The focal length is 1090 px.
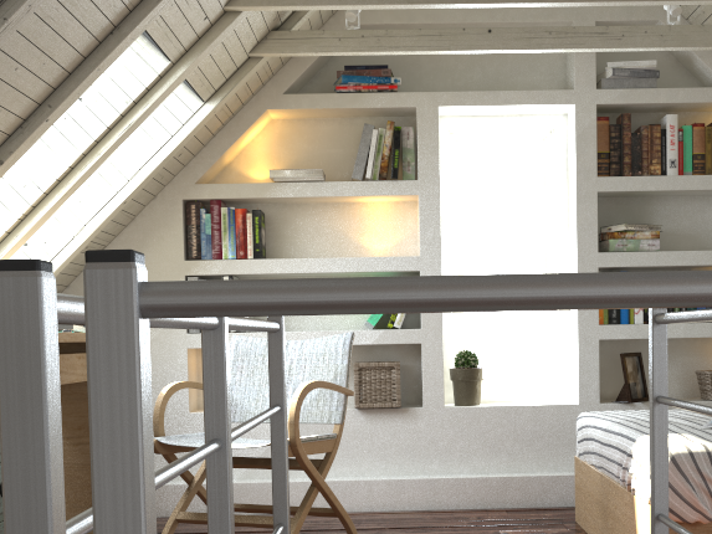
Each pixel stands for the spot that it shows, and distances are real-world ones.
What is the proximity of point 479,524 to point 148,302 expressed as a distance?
3.81 metres

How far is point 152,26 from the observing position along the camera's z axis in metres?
3.45

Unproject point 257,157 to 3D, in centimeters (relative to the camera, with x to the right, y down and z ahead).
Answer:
(-44, -49, 512)

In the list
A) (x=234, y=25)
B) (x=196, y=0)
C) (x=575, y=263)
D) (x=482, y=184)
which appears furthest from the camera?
(x=482, y=184)

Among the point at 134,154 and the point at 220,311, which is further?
the point at 134,154

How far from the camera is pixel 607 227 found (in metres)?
4.89

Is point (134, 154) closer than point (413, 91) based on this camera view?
Yes

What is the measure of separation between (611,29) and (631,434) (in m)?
1.74

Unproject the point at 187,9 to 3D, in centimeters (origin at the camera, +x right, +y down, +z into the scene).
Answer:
(-52, -79, 357)

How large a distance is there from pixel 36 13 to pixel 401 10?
2.38 meters

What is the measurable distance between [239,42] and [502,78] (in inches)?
55.6

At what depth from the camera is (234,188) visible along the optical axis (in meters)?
4.91

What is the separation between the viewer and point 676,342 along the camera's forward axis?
4.99 m

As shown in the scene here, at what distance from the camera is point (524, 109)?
4984mm

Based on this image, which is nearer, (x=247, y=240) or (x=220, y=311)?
(x=220, y=311)

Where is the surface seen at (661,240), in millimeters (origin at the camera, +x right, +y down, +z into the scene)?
(1413, -124, 5027)

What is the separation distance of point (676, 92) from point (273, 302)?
4.50 meters

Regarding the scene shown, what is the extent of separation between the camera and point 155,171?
14.7ft

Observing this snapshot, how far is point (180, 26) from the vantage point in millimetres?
3634

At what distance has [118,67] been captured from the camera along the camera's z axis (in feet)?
12.5

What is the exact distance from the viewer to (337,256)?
5077 millimetres

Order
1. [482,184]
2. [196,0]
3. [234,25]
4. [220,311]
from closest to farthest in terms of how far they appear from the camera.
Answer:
[220,311] < [196,0] < [234,25] < [482,184]

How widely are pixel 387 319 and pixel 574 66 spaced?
1396 mm
